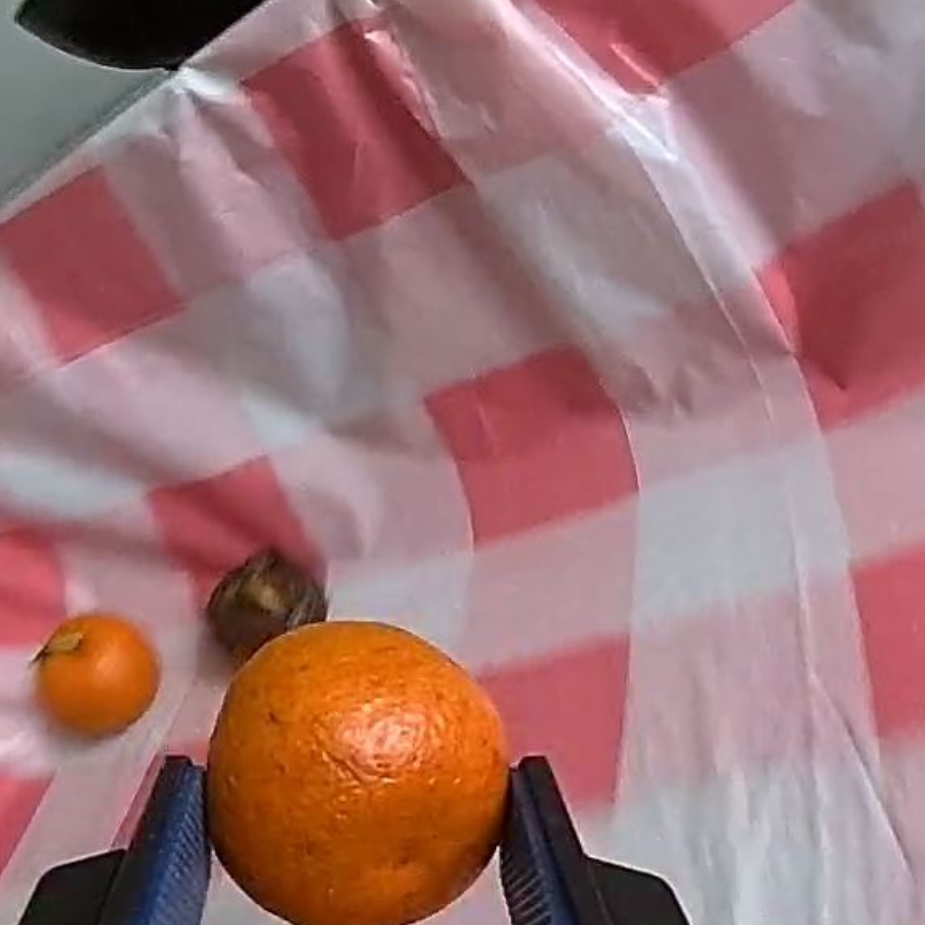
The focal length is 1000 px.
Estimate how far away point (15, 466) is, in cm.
36.8
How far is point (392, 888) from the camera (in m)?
0.112
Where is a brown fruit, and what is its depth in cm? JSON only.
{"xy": [262, 599], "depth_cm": 32.2}
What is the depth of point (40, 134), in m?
0.931
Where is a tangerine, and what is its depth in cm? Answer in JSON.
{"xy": [101, 672], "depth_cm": 34.1}
